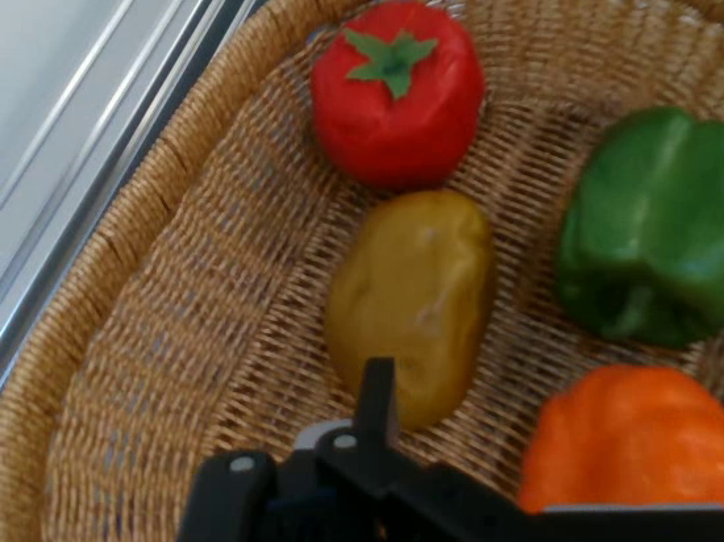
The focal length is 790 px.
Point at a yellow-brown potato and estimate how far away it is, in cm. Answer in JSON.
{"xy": [413, 282], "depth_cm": 28.6}
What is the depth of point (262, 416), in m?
0.327
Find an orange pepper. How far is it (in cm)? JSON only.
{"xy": [639, 436], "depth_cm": 24.1}
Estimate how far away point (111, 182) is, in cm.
44.1
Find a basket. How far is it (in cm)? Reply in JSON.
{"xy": [174, 353], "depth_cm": 32.7}
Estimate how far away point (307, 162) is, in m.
0.365
